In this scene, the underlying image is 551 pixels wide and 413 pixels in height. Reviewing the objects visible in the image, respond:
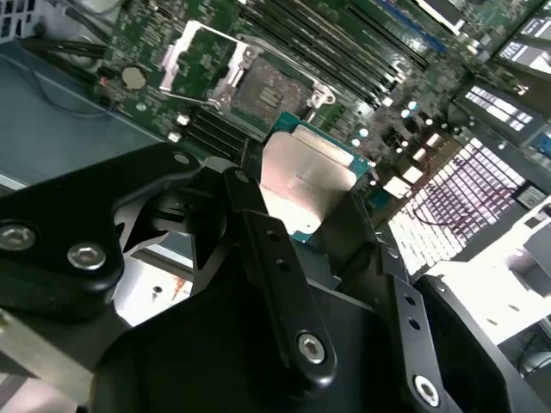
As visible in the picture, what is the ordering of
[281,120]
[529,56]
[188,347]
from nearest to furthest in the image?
[188,347] → [281,120] → [529,56]

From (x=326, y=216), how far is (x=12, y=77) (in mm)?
293

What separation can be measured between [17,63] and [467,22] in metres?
0.385

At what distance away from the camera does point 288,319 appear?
2.56 inches

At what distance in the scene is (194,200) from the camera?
10.3 cm

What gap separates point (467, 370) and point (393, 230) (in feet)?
0.845

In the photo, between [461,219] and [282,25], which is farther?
[282,25]

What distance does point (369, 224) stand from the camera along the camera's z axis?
134 mm

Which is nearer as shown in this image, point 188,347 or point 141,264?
point 188,347

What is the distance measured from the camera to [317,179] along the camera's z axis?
0.146 meters

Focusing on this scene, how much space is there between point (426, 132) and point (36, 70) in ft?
1.190

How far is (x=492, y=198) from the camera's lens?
0.242 m

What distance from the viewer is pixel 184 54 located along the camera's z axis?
29.7cm

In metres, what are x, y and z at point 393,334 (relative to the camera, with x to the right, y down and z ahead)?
(0.028, 0.030, 0.078)

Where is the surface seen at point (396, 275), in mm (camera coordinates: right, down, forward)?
(38, 22, 104)

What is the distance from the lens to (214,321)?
6.7 centimetres

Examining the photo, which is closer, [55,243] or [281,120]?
[55,243]

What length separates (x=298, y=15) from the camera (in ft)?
0.906

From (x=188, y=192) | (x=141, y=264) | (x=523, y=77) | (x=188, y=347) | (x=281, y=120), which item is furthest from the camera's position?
(x=141, y=264)

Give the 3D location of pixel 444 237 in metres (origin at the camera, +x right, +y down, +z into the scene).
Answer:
(0.135, 0.025, 0.268)

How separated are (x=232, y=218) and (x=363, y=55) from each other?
0.256 metres

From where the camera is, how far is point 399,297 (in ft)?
0.298

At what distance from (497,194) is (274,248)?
0.222m
